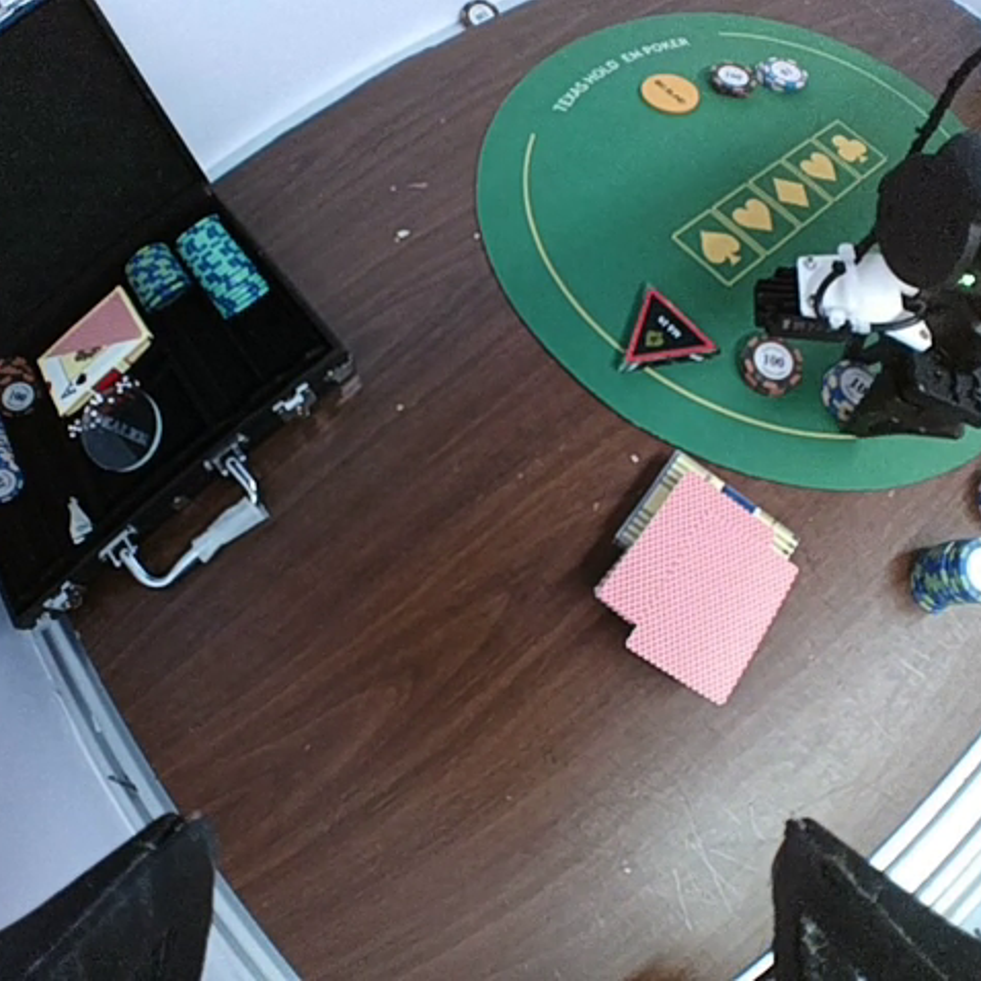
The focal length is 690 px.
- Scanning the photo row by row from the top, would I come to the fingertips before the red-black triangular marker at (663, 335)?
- No.
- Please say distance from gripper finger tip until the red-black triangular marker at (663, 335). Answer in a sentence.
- From the end effector fingertips to the red-black triangular marker at (663, 335) it is 38.9 centimetres.
